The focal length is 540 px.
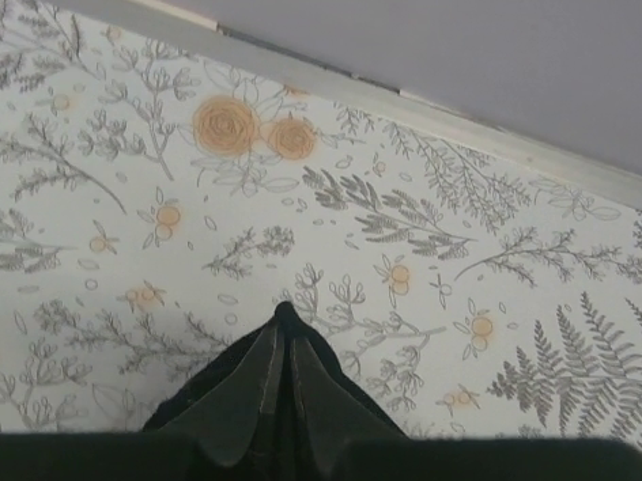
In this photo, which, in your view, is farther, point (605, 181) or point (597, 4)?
point (605, 181)

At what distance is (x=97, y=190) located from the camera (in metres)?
0.30

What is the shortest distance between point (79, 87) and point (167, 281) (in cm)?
13.0

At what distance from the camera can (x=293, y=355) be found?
0.12 m

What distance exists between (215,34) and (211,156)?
0.281ft

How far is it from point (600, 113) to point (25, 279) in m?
0.35

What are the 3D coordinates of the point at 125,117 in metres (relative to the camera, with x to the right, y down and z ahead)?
(-0.116, -0.073, 0.314)

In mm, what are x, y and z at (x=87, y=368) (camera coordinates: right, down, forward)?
(-125, 69, 274)

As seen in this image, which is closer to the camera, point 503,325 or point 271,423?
point 271,423

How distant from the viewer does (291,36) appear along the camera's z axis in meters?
0.35

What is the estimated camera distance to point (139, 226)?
11.77 inches

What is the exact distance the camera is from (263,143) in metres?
0.33

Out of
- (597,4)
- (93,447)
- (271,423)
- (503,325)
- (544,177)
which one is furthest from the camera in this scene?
(544,177)

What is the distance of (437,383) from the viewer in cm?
30.5

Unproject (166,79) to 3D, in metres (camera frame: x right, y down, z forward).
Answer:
(-0.094, -0.097, 0.325)

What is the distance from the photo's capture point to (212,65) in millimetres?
333

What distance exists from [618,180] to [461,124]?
11.2 cm

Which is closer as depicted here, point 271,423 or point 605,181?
point 271,423

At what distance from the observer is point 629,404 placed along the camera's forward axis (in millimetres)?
322

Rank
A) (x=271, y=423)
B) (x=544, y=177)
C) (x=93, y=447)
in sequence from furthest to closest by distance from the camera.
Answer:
(x=544, y=177), (x=271, y=423), (x=93, y=447)

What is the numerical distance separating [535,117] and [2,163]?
327mm

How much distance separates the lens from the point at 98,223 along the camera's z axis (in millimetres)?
295

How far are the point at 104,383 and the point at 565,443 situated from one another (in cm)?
28.1
